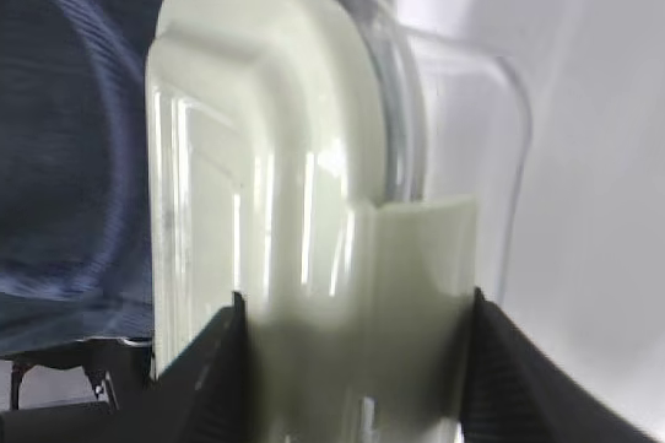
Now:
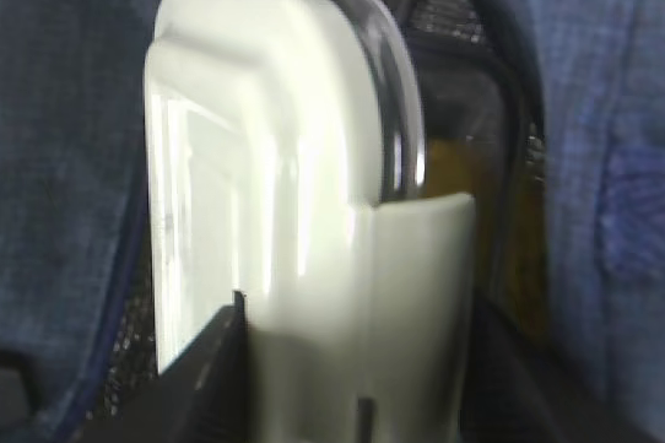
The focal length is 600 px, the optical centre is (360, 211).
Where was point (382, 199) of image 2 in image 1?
moved
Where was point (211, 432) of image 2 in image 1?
on the gripper
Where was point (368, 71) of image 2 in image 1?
moved
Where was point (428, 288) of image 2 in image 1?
moved
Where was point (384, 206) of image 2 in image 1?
moved
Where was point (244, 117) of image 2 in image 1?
moved
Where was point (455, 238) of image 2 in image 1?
moved
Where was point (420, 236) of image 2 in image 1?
moved
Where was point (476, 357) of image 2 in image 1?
on the gripper
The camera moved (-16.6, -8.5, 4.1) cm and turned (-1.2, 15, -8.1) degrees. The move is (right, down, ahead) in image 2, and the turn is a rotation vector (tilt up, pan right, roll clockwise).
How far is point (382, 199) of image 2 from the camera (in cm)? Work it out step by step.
Same point in image 1: it moved, so can't triangulate
Depth by eye ~ 9.0 cm
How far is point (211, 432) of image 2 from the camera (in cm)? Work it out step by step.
Same point in image 1: it moves with the camera, so can't triangulate
Depth by eye ~ 8.5 cm
